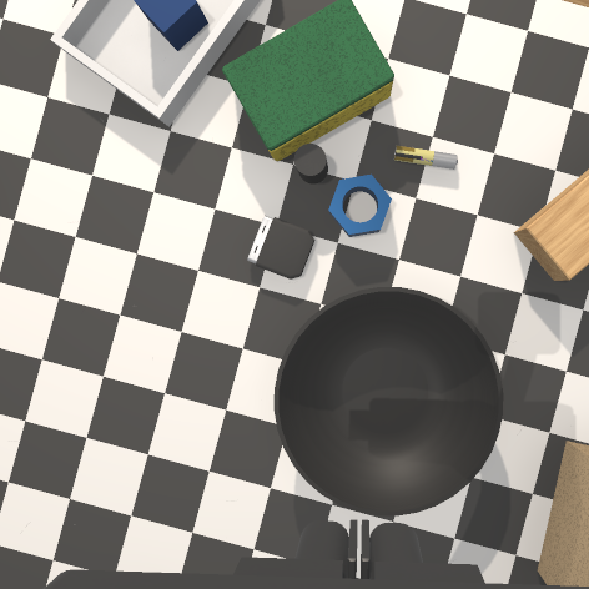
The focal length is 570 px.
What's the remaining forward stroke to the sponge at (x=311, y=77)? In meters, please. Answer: I'd say 0.209 meters.
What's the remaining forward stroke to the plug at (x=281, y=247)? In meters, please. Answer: I'd say 0.236 meters.
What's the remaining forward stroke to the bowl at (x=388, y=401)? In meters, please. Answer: I'd say 0.249 meters.
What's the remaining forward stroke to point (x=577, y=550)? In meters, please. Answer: I'd say 0.205 meters.
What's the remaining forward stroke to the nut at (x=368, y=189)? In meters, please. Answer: I'd say 0.230 meters.
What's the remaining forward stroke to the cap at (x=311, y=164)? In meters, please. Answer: I'd say 0.218 meters.
